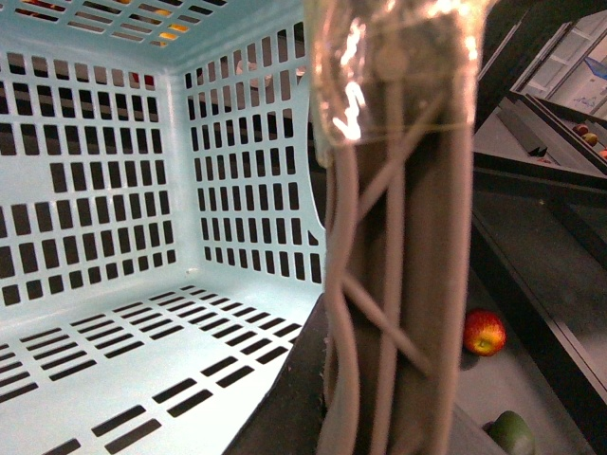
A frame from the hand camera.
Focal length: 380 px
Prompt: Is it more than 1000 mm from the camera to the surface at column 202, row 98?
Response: No.

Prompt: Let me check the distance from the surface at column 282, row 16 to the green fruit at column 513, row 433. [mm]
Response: 647

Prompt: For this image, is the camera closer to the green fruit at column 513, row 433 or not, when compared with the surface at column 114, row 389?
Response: No.

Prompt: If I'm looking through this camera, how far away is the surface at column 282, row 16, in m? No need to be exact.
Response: 0.27

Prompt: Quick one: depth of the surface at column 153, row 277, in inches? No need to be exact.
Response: 13

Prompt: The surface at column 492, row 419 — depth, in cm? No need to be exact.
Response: 62

